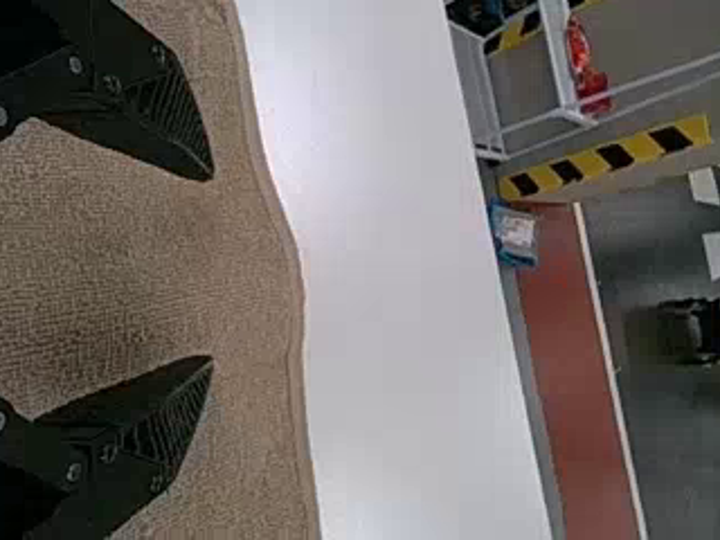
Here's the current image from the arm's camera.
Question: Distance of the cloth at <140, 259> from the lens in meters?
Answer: 0.21

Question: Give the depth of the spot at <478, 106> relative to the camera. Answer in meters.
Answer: 1.98

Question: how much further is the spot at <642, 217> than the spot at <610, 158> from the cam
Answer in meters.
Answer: 1.93

